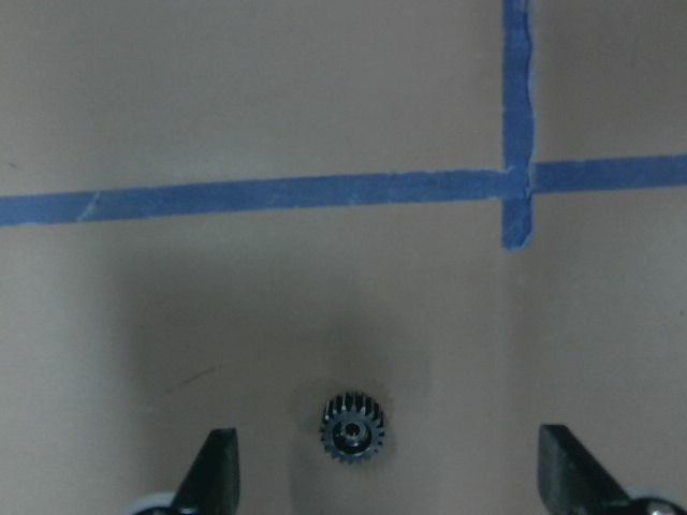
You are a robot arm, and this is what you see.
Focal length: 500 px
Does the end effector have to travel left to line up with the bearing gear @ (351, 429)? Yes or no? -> yes
